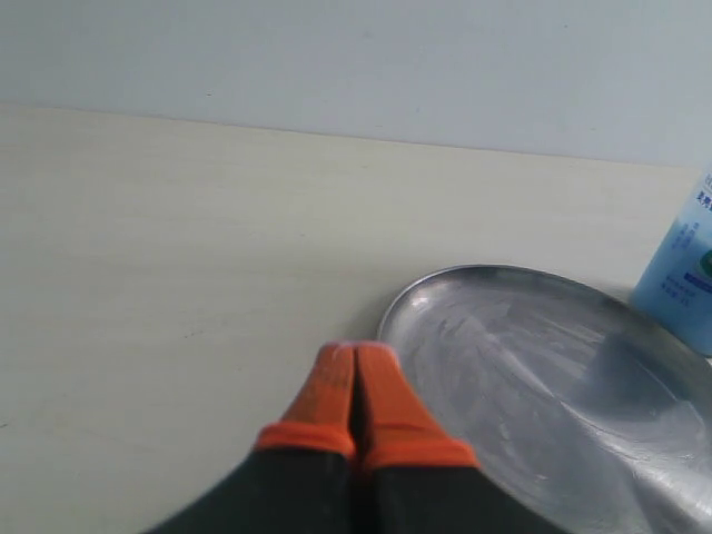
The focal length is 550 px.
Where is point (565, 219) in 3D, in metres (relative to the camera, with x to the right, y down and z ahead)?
(0.225, -0.024, 0.585)

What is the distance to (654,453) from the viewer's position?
34.1 cm

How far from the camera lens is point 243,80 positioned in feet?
2.039

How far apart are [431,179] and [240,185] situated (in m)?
0.213

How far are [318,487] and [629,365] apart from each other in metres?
0.397

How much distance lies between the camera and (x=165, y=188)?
512mm

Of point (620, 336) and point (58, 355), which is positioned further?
point (620, 336)

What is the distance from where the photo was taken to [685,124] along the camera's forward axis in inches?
29.02

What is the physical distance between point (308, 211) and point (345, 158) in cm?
13.3

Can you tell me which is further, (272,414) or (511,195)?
(511,195)

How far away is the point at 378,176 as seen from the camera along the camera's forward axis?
0.604 meters

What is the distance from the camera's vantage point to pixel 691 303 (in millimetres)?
433

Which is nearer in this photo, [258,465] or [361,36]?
[258,465]

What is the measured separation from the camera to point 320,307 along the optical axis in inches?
16.08

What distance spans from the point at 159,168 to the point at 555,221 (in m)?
0.409

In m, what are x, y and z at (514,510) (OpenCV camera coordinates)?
(0.019, 0.032, 0.065)

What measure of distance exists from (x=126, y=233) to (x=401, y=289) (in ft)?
0.747

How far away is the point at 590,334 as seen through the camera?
0.423 m

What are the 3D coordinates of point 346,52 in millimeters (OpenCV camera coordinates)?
(-9, -213, 619)

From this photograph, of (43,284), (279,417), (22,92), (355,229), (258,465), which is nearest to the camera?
(258,465)

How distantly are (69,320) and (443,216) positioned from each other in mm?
344

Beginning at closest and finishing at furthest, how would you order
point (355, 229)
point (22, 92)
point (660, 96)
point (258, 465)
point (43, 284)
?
point (258, 465) < point (43, 284) < point (355, 229) < point (22, 92) < point (660, 96)

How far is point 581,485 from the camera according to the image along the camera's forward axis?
0.313 m
